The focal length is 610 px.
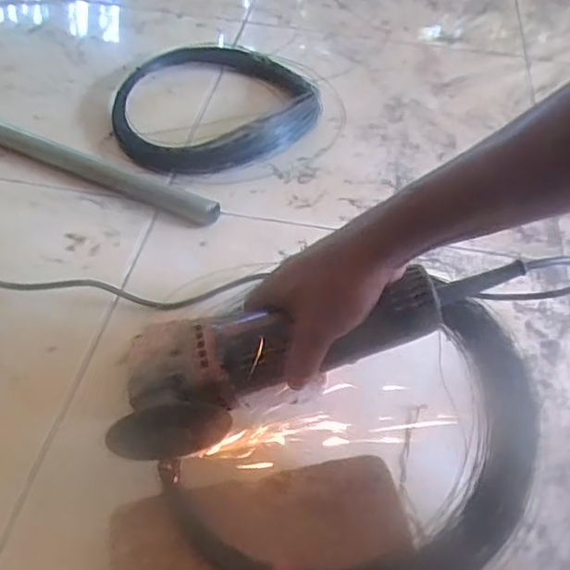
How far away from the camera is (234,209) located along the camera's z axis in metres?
0.739

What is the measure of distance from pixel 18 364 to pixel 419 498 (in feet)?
1.314

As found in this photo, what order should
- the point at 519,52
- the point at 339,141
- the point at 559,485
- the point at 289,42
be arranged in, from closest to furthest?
1. the point at 559,485
2. the point at 339,141
3. the point at 289,42
4. the point at 519,52

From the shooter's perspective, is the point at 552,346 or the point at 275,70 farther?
the point at 275,70

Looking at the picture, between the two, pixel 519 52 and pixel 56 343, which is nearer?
pixel 56 343

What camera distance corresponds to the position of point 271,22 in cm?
99.6

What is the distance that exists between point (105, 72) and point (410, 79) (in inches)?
18.50

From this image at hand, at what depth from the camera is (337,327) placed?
426 millimetres

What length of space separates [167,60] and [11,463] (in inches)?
22.64

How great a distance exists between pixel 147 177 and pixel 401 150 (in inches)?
13.91

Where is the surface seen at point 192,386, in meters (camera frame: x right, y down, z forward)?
(-0.068, 0.074, 0.442)

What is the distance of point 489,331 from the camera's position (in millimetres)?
497

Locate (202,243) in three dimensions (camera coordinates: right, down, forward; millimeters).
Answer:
(-96, -48, 706)

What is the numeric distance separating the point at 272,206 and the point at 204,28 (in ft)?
1.275

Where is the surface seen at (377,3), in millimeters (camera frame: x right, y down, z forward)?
(169, -512, 1104)

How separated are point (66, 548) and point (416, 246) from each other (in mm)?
360

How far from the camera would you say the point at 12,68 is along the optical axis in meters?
0.848

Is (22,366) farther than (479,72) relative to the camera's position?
No

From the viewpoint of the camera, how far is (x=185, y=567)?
1.414 ft

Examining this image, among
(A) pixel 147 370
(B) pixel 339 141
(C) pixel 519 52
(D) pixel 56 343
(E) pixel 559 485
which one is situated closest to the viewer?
(A) pixel 147 370

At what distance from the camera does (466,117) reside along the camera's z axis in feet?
3.004

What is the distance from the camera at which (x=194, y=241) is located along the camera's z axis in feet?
2.324

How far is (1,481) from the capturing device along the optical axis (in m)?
0.512
